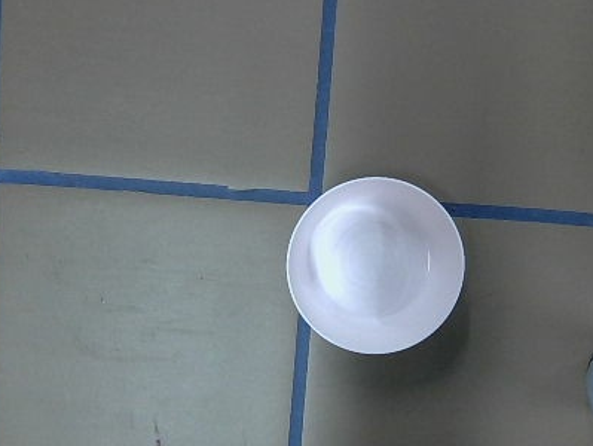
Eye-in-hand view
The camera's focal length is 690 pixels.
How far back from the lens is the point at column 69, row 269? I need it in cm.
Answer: Depth: 51.8cm.
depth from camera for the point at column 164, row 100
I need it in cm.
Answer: Roughly 51.1cm.
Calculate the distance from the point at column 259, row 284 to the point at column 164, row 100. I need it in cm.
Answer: My estimate is 15.1cm.
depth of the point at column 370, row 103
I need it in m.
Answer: That's 0.502m.
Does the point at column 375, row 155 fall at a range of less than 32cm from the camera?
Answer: No.
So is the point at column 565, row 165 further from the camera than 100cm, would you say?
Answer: No.
